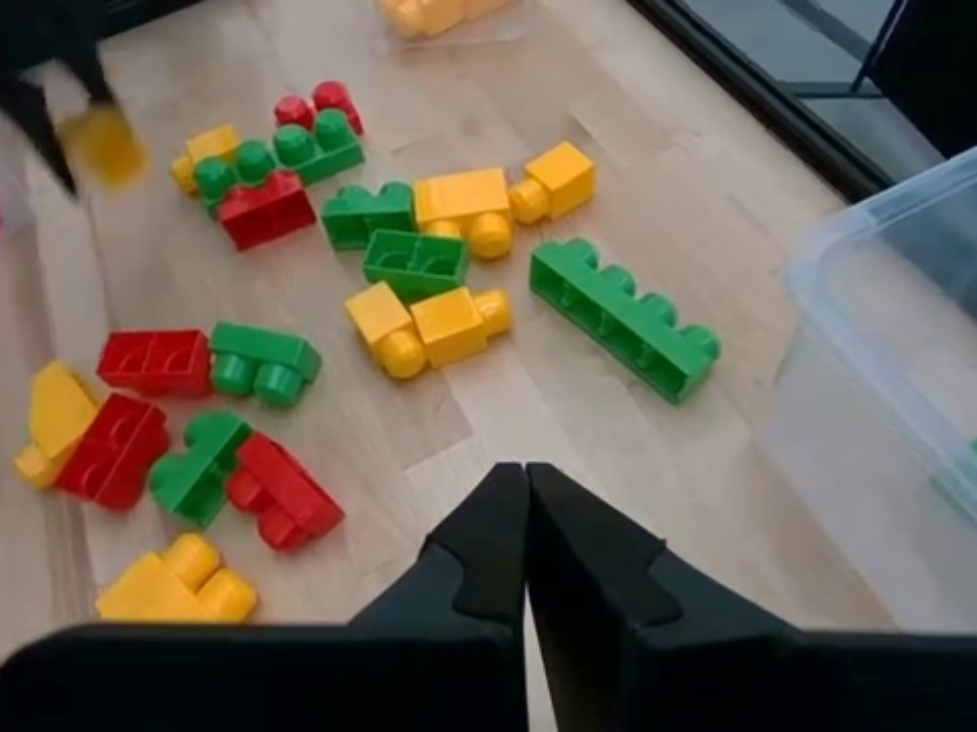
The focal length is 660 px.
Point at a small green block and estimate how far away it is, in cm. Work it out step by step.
Pixel: (188, 476)
Edges: (173, 511), (228, 413)
Span in pixels = √((228 - 173)² + (511 - 413)²) = 112 px
Physical span ≈ 6.1 cm
Depth = focal length × physical span / span in pixels = 660 × 6.1 / 112 = 35.9 cm
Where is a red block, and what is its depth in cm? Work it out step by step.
Pixel: (273, 491)
Edges: (236, 451), (314, 537)
Span in pixels = √((314 - 236)² + (537 - 451)²) = 116 px
Physical span ≈ 6.7 cm
Depth = focal length × physical span / span in pixels = 660 × 6.7 / 116 = 38.1 cm
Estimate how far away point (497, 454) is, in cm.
38.6
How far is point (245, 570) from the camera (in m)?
0.368
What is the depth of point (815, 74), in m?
1.683
